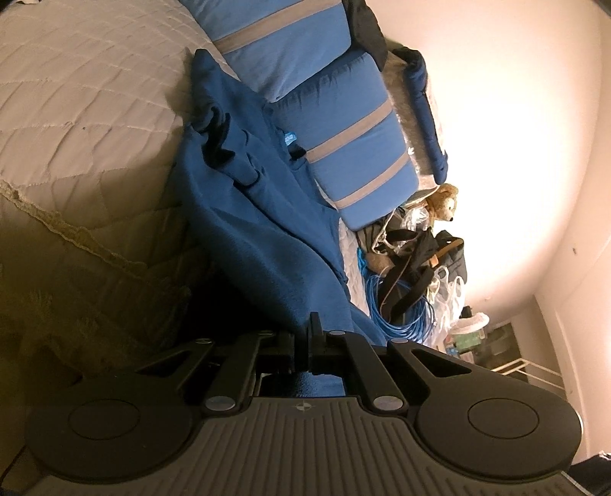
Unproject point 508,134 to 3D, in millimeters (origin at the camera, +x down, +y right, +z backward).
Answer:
(-661, 1127, -1141)

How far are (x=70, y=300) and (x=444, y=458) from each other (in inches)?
8.01

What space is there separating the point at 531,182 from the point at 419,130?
4.188 ft

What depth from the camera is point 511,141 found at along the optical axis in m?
1.18

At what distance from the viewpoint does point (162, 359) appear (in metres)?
0.08

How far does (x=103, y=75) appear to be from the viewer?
18.1cm

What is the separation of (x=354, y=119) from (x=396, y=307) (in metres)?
0.66

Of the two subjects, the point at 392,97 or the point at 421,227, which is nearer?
the point at 392,97

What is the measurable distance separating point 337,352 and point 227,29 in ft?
2.09

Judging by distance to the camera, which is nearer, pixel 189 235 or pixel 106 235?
pixel 106 235

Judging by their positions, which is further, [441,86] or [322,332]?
[441,86]

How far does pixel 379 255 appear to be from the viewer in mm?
1036

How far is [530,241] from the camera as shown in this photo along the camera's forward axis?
6.803ft

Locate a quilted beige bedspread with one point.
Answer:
(76, 95)

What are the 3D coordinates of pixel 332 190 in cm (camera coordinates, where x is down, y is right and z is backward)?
(-20.1, 9.3, -87.6)

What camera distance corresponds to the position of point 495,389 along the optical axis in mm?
56

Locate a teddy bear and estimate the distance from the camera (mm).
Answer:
[439, 198], 1288 mm

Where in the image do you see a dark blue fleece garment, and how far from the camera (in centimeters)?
(244,198), 36.1 centimeters

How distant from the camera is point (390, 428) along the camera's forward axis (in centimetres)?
5.1

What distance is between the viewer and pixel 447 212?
130.7cm
